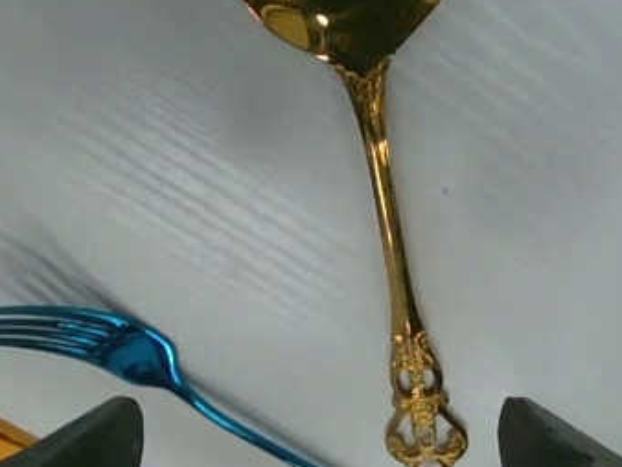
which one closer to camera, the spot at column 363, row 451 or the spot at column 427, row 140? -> The spot at column 427, row 140.
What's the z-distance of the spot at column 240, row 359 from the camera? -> 8.2 inches.
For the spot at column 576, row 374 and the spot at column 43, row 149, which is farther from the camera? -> The spot at column 576, row 374.
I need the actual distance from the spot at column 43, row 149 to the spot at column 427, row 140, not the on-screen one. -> 3.5 inches.
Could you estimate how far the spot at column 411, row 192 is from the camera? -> 6.7 inches.
